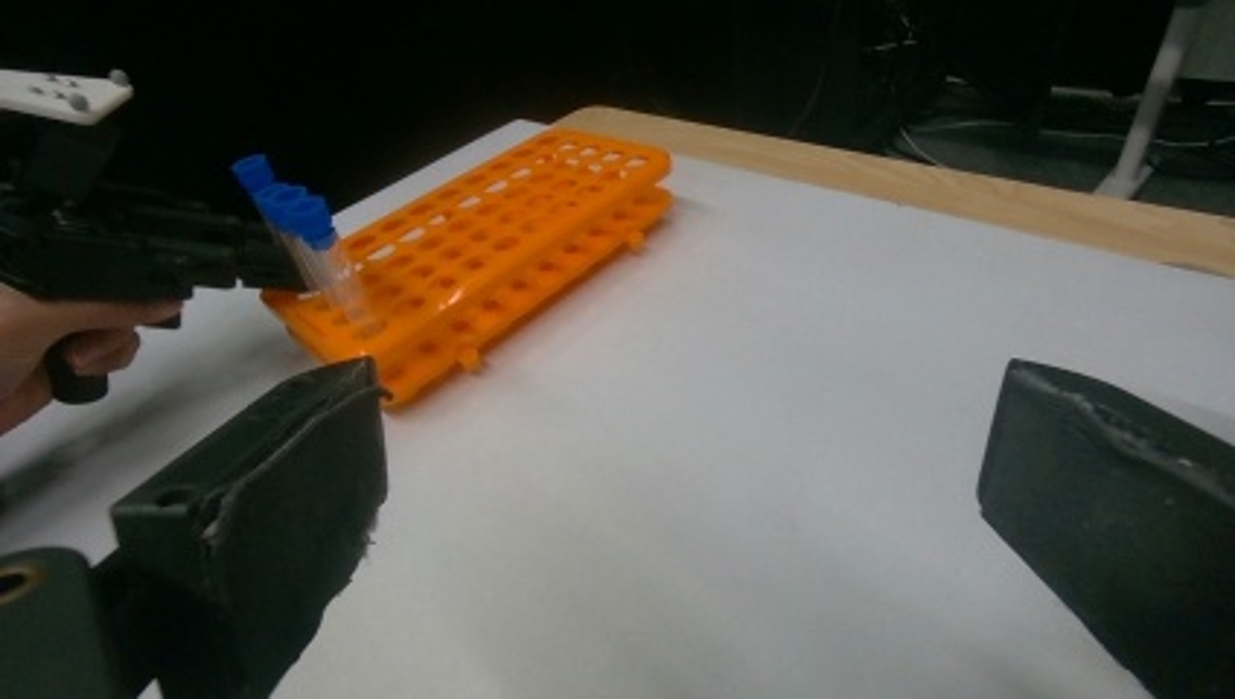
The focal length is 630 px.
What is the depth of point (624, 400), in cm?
31.6
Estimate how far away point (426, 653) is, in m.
0.234
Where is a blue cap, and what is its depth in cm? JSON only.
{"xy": [251, 167], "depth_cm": 28.9}
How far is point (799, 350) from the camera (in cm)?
32.0
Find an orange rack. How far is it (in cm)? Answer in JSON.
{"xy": [482, 249], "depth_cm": 35.7}
